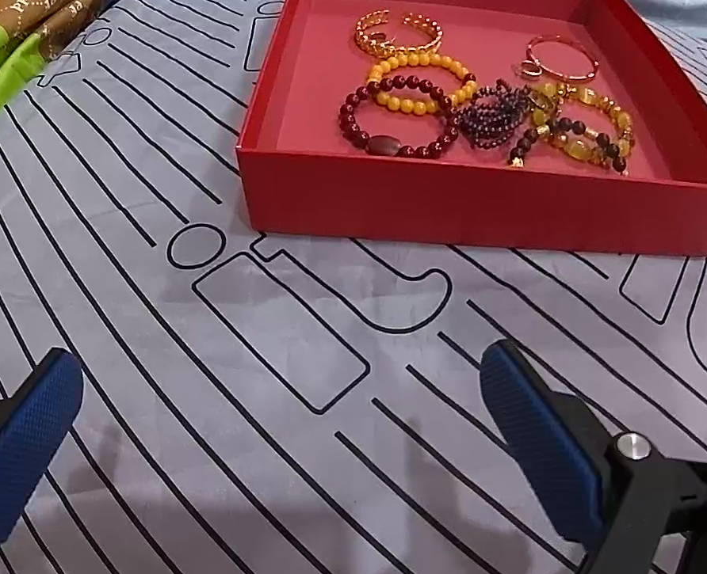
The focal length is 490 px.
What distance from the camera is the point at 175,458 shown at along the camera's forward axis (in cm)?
15.8

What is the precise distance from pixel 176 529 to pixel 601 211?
0.651 feet

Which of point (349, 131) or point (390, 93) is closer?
point (349, 131)

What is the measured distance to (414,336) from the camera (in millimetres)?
188

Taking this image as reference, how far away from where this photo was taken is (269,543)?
0.146m

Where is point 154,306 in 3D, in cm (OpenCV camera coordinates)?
(-8.0, 1.0, 18.8)

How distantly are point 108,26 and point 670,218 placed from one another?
403 mm

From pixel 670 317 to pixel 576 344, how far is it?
5.7 centimetres

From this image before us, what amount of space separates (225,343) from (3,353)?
99 millimetres

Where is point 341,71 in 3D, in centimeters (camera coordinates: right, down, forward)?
(-0.5, -13.0, 27.5)

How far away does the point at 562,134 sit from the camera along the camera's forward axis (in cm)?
24.0

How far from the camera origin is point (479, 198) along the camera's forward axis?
18.0cm

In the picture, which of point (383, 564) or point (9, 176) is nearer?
point (383, 564)

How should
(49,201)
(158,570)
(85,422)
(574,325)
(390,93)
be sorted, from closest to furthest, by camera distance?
(158,570), (85,422), (574,325), (49,201), (390,93)

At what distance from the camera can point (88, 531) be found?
139 millimetres

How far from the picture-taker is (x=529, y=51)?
29.6 cm

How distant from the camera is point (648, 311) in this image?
196 millimetres

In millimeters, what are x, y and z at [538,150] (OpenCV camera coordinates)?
(102, -70, 244)

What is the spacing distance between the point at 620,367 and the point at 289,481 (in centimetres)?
13.8

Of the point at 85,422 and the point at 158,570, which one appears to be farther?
the point at 85,422

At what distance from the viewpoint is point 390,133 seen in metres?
0.246

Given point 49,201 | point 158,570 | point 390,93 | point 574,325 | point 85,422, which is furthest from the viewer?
point 390,93

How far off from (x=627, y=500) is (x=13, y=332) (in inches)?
8.59
